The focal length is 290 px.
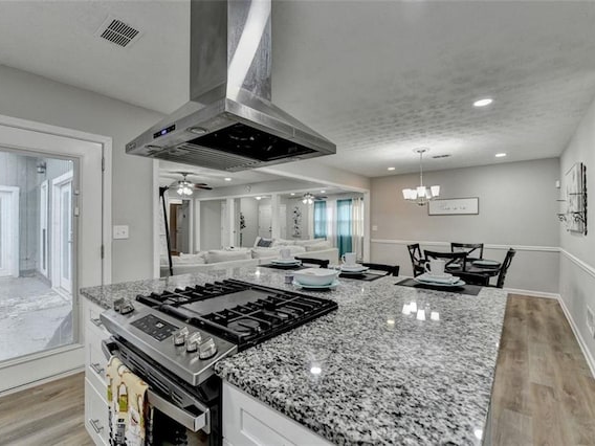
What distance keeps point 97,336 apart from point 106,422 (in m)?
0.39

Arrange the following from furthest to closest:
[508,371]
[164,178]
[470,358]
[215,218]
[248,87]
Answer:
[215,218]
[164,178]
[508,371]
[248,87]
[470,358]

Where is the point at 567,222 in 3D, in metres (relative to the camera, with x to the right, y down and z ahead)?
(3.68, -0.01, 3.82)

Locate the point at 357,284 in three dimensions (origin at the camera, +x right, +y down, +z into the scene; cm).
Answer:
(37, 37, 177)

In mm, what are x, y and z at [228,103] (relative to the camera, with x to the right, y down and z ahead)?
(-236, -418, 1037)

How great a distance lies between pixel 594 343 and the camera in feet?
7.89

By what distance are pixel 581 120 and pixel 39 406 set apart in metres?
5.44

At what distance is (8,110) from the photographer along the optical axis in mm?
2263

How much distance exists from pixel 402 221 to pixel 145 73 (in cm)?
576

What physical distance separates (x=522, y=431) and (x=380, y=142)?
338 cm

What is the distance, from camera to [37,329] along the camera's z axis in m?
2.43

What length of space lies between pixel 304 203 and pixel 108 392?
9.57 meters

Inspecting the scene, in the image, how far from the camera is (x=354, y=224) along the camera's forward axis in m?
9.91

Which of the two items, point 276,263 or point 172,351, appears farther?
point 276,263

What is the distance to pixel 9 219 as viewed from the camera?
231 cm

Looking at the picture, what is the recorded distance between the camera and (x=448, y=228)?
5976 millimetres

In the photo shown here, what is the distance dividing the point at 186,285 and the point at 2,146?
5.90ft

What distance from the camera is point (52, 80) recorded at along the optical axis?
2459 millimetres

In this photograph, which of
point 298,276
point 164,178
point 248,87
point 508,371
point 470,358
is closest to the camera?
point 470,358

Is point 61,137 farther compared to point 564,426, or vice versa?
point 61,137

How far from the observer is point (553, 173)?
4806 millimetres

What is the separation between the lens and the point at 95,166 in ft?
8.79

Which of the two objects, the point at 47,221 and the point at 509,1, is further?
the point at 47,221
